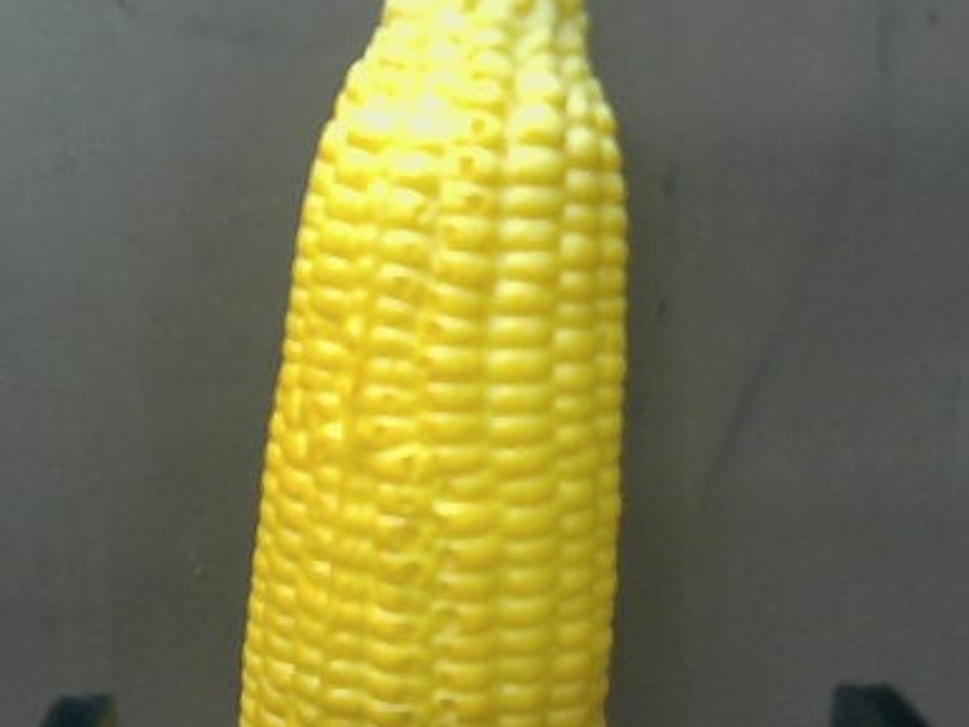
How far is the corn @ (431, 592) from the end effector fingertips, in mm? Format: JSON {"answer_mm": 33}
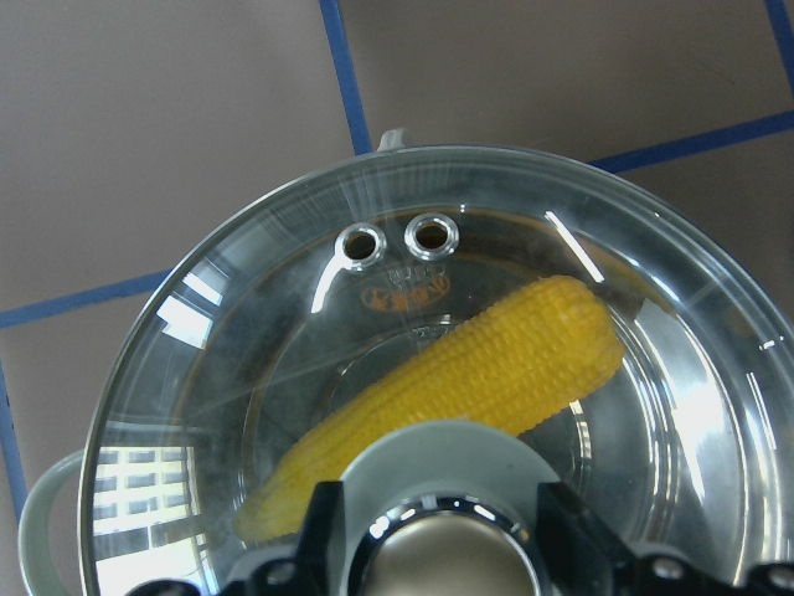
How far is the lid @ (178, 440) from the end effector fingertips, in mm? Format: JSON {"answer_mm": 108}
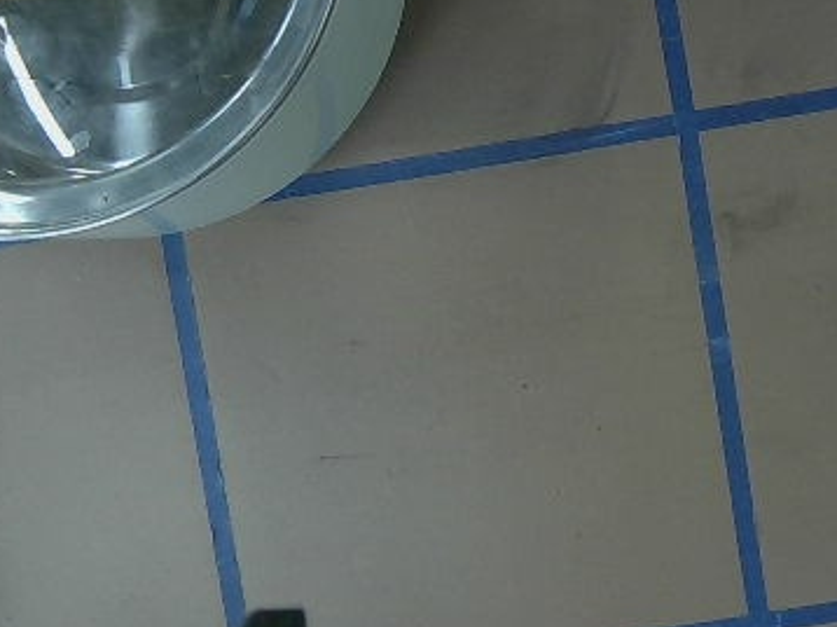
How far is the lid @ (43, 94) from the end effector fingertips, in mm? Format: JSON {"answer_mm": 376}
